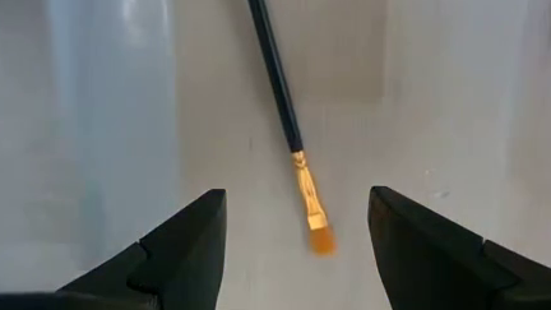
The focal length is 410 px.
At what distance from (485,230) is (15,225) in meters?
0.180

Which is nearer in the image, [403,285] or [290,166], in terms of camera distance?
[403,285]

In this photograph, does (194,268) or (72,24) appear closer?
(194,268)

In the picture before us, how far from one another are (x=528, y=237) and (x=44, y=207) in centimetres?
18.4

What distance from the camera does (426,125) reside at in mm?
147

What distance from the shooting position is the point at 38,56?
14.2 cm

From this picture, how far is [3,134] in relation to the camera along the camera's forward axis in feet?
0.494

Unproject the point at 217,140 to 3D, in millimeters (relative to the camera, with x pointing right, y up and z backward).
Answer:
(-21, 5, -150)

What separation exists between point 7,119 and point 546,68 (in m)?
0.191

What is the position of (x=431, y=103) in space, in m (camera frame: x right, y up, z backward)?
(0.054, 0.018, -0.145)

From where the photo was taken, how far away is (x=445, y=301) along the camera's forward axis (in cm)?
7.3

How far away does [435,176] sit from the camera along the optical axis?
153 mm

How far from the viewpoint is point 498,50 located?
13.9 cm

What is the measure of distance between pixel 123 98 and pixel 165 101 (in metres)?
0.015

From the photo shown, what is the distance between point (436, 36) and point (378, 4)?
0.89 inches

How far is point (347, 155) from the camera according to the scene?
0.151 meters

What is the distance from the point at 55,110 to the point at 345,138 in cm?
10.4

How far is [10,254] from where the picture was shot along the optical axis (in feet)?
0.539

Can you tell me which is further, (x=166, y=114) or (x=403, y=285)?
(x=166, y=114)

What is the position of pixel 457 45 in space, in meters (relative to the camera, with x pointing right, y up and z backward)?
(0.061, 0.037, -0.139)

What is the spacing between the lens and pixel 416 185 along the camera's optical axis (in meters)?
0.154
